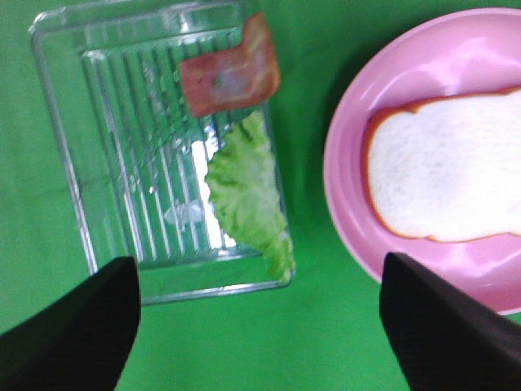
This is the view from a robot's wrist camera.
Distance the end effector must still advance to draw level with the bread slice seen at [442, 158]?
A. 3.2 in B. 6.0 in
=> B.
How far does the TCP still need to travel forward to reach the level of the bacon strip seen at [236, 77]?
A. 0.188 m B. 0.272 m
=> A.
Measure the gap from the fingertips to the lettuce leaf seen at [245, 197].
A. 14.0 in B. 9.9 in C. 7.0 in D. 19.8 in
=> C.
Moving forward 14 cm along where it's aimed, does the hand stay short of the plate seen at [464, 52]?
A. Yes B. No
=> A.
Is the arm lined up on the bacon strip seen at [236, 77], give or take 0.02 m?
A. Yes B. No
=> B.
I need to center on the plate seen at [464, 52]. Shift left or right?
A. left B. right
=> B.
